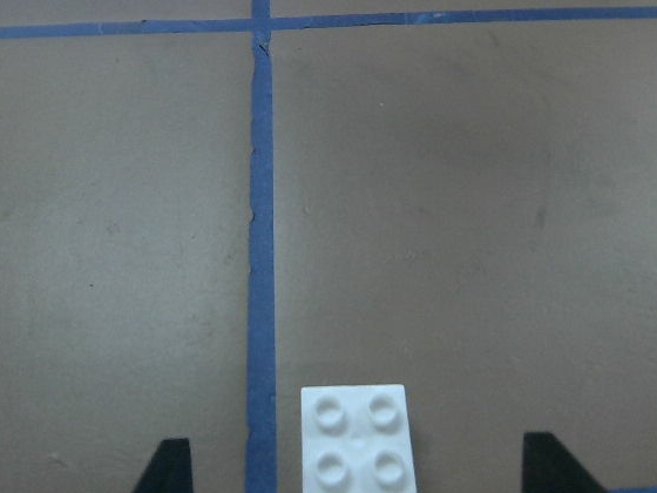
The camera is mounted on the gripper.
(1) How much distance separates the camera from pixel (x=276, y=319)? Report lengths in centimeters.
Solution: I'd say 20.2 centimeters.
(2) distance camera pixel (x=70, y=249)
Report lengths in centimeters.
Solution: 21.6 centimeters from the camera.
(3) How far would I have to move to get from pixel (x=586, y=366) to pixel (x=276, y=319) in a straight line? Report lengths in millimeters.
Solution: I get 112 millimeters.
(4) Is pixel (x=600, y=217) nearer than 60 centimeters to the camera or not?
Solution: Yes
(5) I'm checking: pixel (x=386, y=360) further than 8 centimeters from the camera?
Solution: Yes
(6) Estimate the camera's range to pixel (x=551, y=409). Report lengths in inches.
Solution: Around 7.4 inches.
